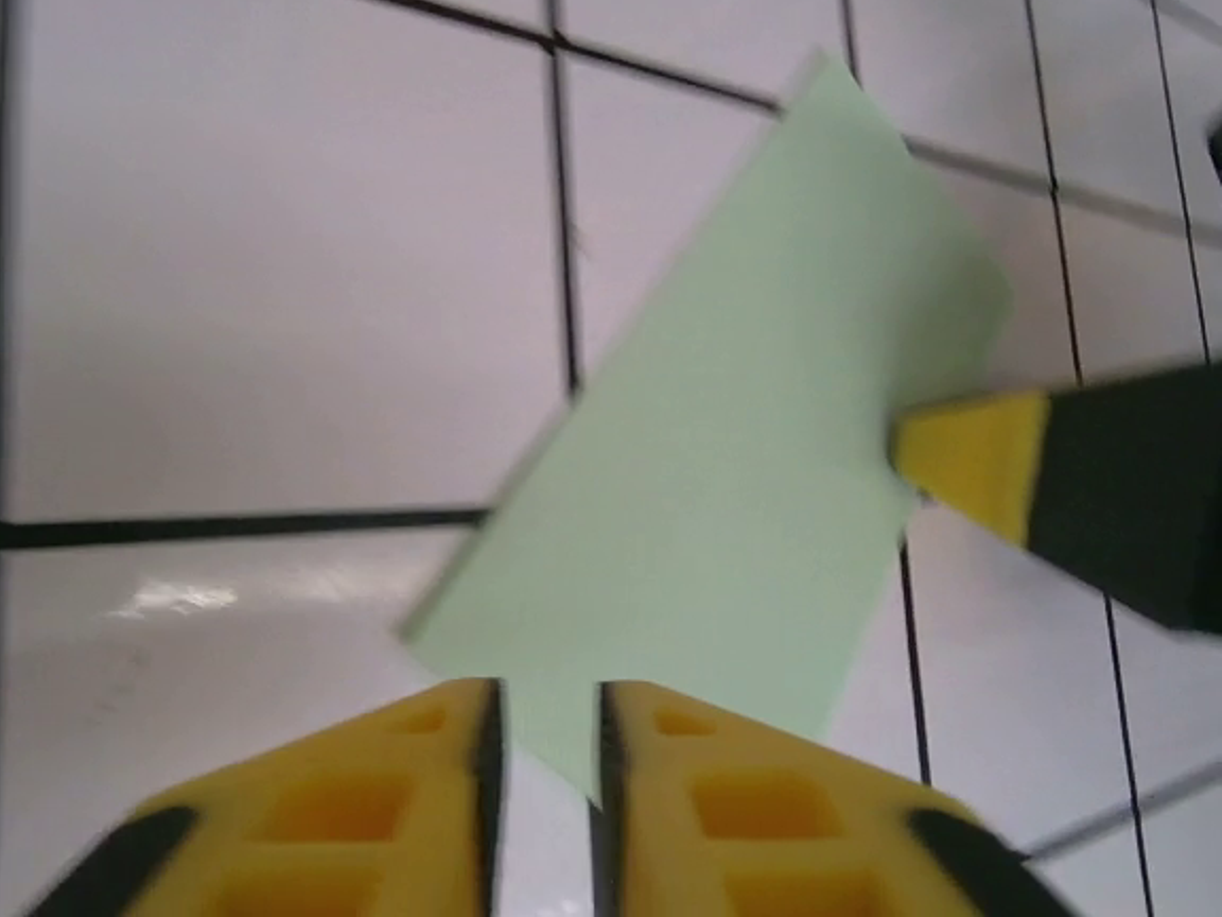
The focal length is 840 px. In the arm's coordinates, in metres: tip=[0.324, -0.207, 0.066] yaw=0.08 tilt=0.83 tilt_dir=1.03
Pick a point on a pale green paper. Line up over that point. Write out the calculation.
Pale green paper: pixel (696, 535)
Where the gripper would land: (366, 668)
Offset right in the picture ≈ 0.073 m
Offset up in the picture ≈ 0.024 m
Picture right, in the arm's axes = (cos(yaw), sin(yaw)) = (cos(0.08), sin(0.08)) = (0.997, 0.080)
Picture up, in the arm's axes = (-sin(yaw), cos(yaw)) = (-0.080, 0.997)
Move = offset right × picture right + offset up × picture up = 0.073 × (0.997, 0.080) + 0.024 × (-0.080, 0.997) = (0.071, 0.030) m
New position = tip + move = (0.324, -0.207) + (0.071, 0.030) = (0.395, -0.177) m
Length of the move = √(0.071² + 0.030²) = 0.077 m
Lined up already (within 0.02 m)? 0.077 ≥ 0.02, so no
